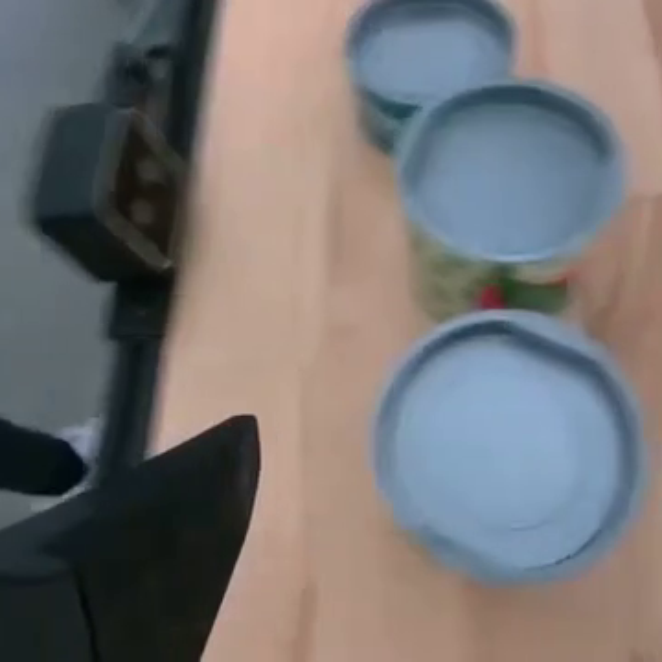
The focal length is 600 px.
true width of the grey-topped can at 510,460 (centimetres) = 6.2
lens-to-grey-topped can at 510,460 distance (centimetres) = 14.1
